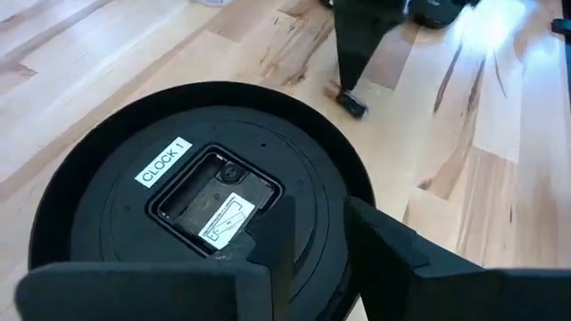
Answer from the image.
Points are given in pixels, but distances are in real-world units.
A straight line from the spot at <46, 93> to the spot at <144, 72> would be 3 in long.
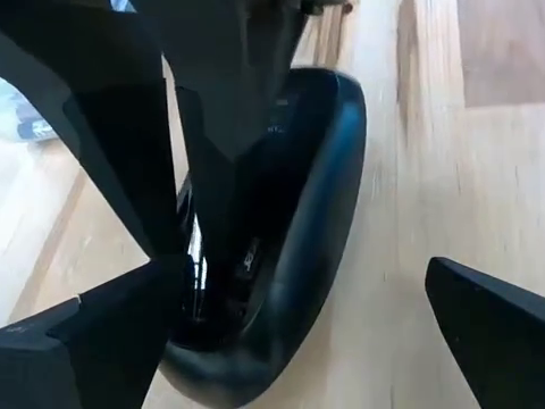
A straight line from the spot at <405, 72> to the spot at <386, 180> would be 2 in long.
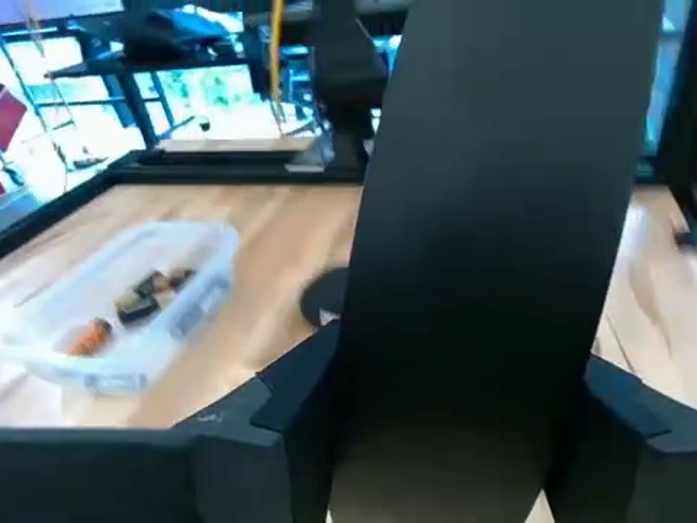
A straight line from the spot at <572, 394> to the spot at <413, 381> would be 1 in long.
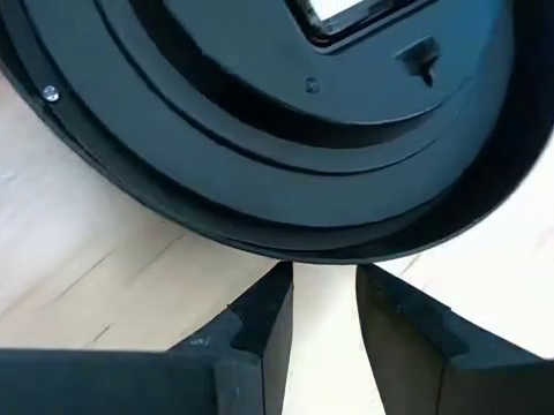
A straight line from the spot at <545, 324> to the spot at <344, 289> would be 5 in long.
